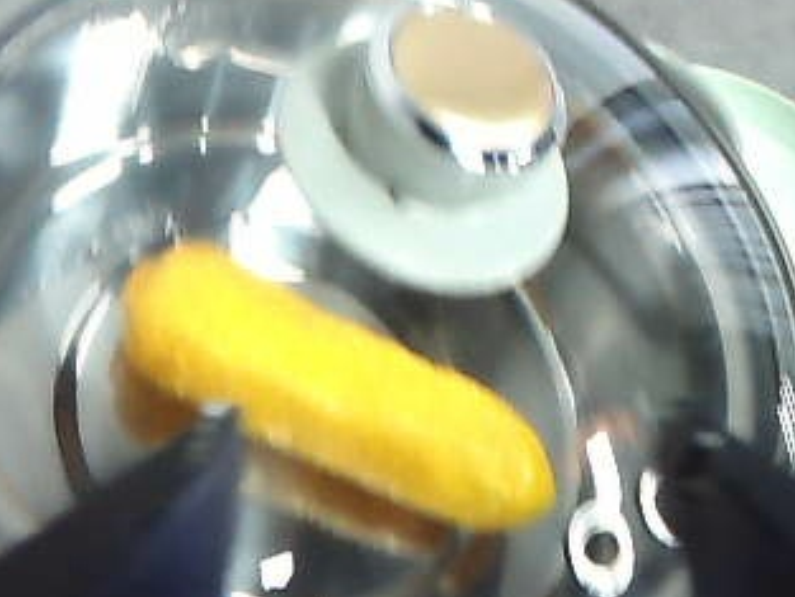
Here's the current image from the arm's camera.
Horizontal move in the image needed to bring the lid to the corn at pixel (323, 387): right.
Vertical direction of the lid from the corn in the frame: up
